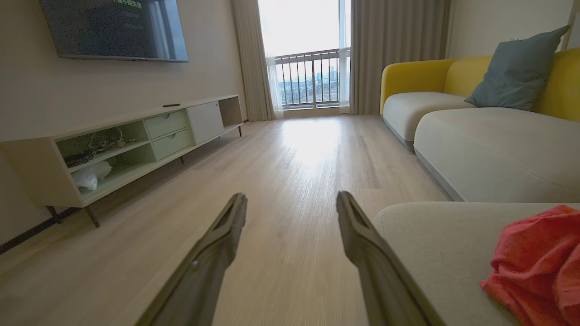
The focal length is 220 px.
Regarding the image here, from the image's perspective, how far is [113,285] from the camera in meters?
0.81

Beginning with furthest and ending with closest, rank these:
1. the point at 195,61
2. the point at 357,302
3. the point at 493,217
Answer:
the point at 195,61
the point at 357,302
the point at 493,217

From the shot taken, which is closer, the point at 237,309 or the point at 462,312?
the point at 462,312

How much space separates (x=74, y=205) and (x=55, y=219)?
363 millimetres

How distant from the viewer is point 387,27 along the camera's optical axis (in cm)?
289.8

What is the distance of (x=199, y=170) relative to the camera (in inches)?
71.13

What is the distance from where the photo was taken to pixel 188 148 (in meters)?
1.80

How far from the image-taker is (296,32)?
10.682 feet

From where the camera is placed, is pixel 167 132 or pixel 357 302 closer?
pixel 357 302

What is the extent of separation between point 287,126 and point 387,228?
2656 mm

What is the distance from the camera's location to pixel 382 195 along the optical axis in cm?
117.8

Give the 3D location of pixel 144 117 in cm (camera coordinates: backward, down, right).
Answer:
(-138.2, -28.0, -89.6)

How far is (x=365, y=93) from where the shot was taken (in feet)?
10.61

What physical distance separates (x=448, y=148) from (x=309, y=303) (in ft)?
2.97

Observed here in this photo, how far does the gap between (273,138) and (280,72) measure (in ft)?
5.10

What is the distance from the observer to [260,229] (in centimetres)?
102.1

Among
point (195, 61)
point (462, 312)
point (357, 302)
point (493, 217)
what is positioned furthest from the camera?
point (195, 61)

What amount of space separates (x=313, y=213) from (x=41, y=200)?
140.5 centimetres

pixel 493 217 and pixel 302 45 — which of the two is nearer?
pixel 493 217

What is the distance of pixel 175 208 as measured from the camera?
50.37 inches

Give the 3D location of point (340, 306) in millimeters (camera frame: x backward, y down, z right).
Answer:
(-644, 416, 146)

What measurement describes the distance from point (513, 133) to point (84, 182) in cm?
188.1

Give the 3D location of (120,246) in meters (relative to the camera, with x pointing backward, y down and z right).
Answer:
(-1.010, 0.387, -0.768)
